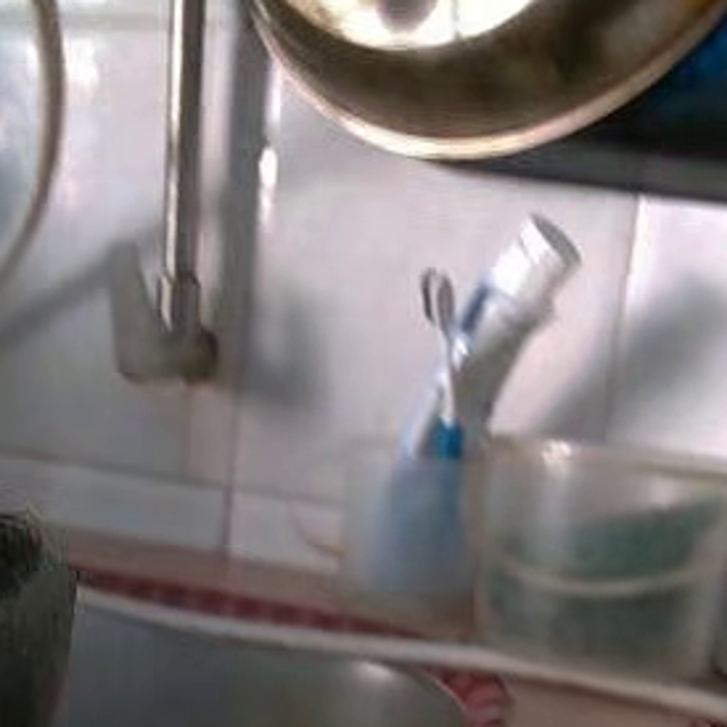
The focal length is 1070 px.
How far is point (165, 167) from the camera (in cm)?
56.2
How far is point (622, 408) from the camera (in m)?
0.517
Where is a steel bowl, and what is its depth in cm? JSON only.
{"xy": [456, 25], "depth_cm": 42.8}
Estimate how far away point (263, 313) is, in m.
0.561
